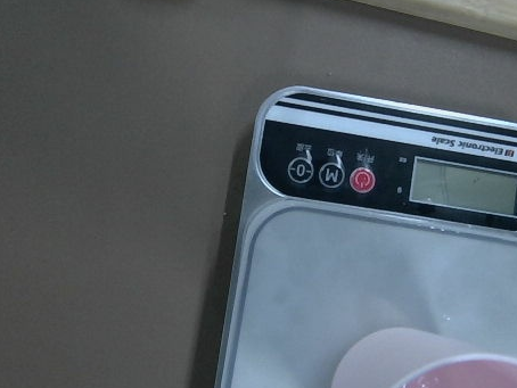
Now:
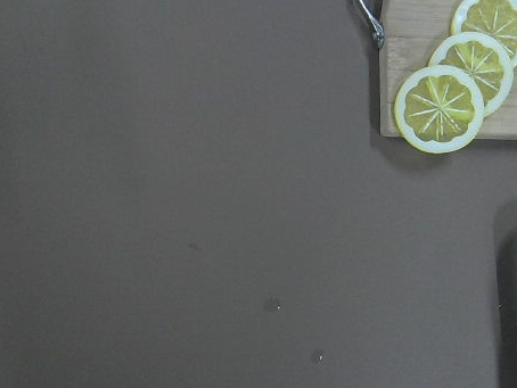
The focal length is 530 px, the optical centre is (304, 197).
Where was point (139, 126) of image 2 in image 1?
out of view
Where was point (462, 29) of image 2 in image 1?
out of view
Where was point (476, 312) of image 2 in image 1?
[188, 215]
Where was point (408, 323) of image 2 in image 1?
[82, 207]
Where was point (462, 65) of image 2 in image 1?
out of view
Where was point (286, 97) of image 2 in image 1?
out of view
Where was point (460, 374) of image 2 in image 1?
[144, 297]
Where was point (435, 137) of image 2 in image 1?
out of view
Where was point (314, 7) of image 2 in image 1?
out of view
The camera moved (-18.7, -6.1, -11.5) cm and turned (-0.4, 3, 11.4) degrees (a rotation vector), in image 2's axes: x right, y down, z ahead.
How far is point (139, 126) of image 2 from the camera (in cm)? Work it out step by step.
In image 1: out of view, so can't triangulate
Estimated depth ≈ 34.2 cm
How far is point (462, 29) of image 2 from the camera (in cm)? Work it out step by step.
In image 1: out of view, so can't triangulate
Estimated depth ≈ 35.3 cm
